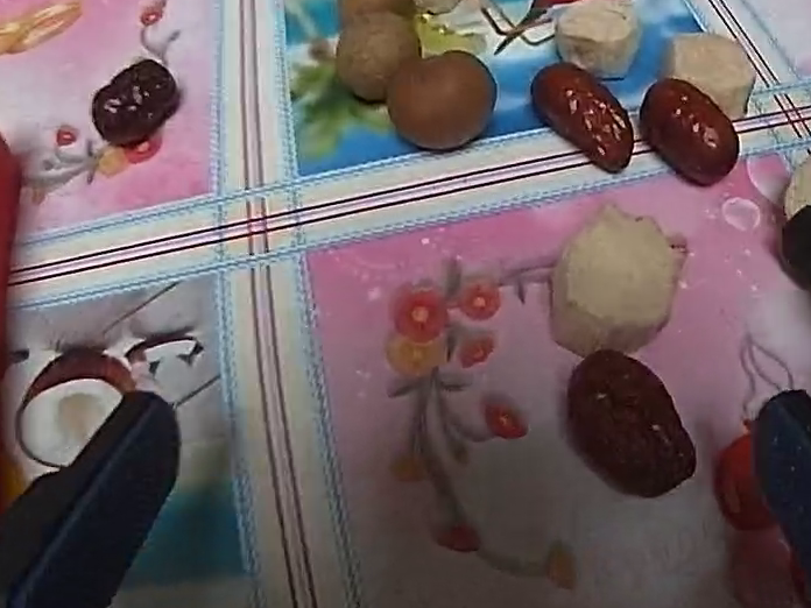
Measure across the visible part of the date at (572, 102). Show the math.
Real size ≈ 2.9 cm
Opposite edges: (537, 74), (631, 148)
Apparent size = √((631 - 537)² + (148 - 74)²) = 120 px
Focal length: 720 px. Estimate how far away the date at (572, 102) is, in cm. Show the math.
Depth = focal length · real size / apparent size = 720 · 2.9 / 120 = 17.4 cm
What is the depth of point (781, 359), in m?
0.14
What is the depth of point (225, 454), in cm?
13.4
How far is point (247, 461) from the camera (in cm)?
13.3
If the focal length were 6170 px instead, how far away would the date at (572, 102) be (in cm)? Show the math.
Depth = focal length · real size / apparent size = 6170 · 2.9 / 120 = 149.1 cm
